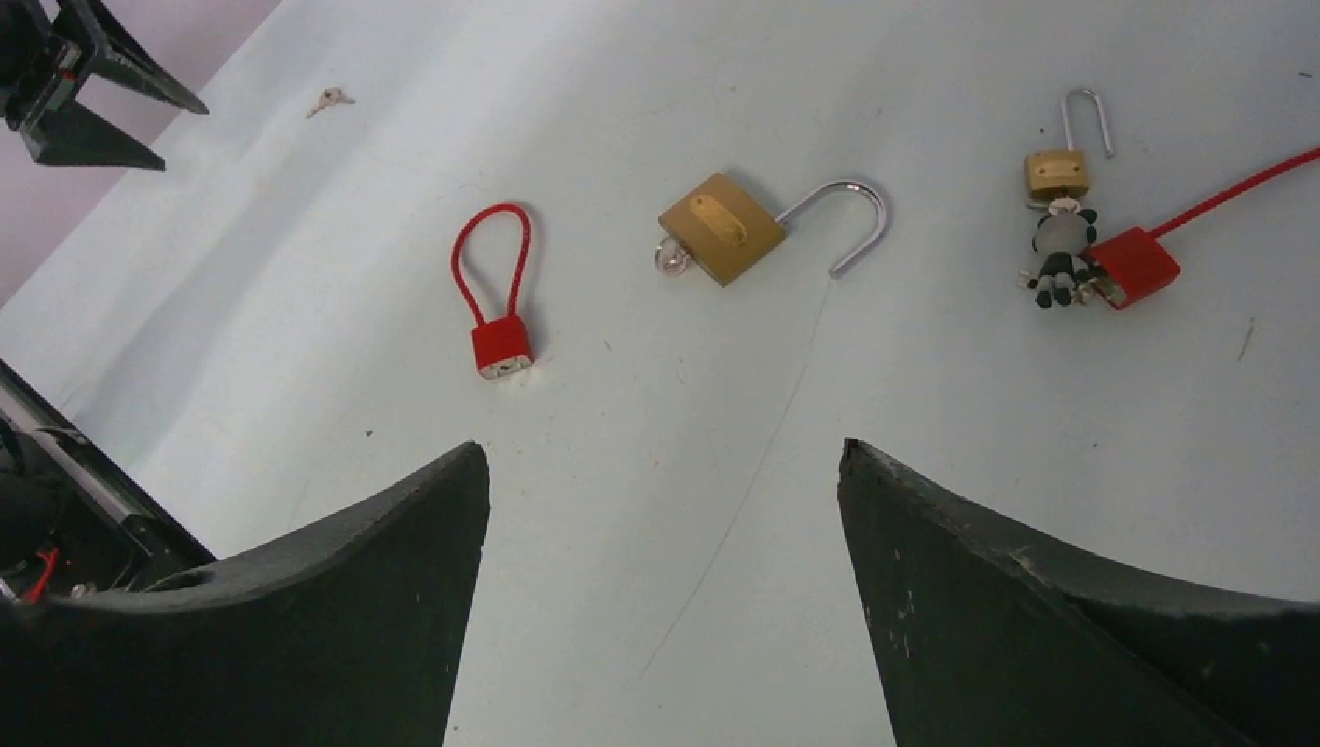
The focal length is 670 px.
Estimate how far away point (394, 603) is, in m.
0.096
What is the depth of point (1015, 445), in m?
0.336
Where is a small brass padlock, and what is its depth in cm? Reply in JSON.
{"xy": [726, 232], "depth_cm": 41.0}
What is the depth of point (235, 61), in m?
0.659
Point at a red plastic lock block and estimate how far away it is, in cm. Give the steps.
Location: (1133, 260)
Edges: (1102, 280), (1163, 249)
Size in the image = √((1163 - 1102)² + (280 - 249)²) = 68 px
Physical size ≈ 3.5 cm
Depth = focal length · physical size / size in the image = 670 · 3.5 / 68 = 34.5 cm
